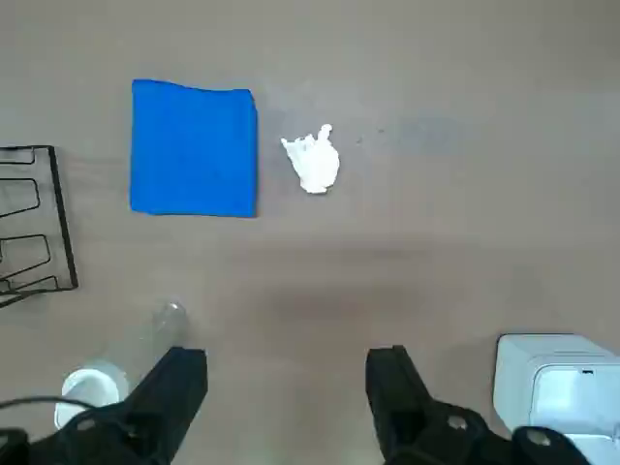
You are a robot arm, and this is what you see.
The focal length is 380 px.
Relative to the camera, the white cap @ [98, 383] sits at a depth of 40 centimetres.
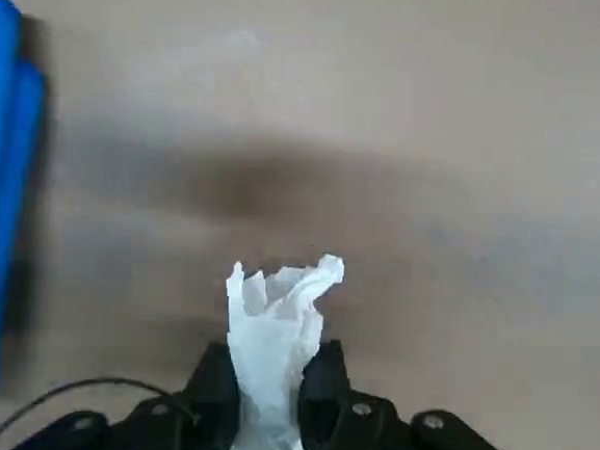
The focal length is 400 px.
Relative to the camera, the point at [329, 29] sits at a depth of 18 centimetres.
